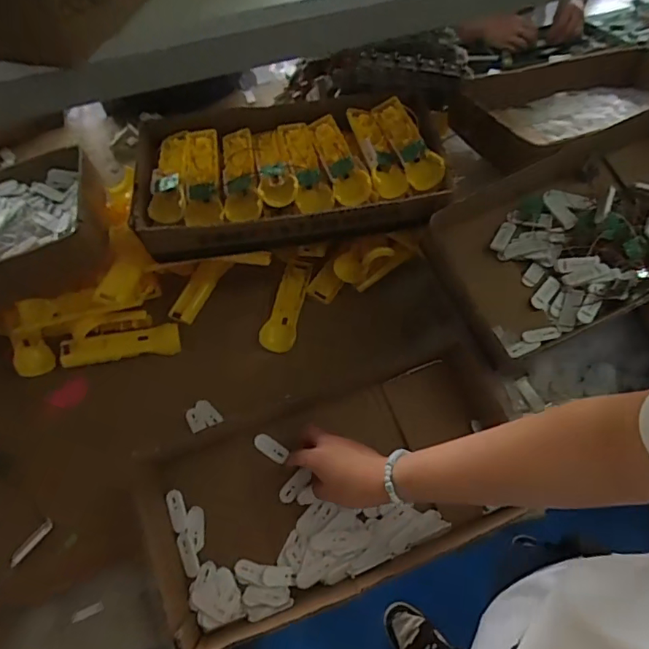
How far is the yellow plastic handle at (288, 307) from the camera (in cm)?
76.3
